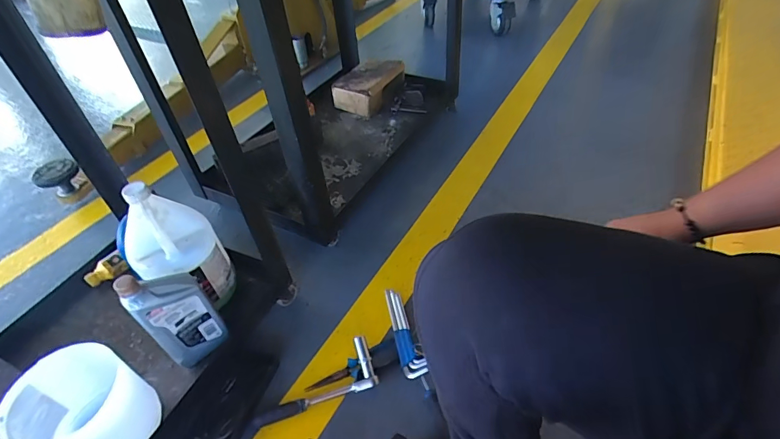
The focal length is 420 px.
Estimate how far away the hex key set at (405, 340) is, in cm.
87.3
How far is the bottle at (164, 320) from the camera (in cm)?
75.0
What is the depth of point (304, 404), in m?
0.751
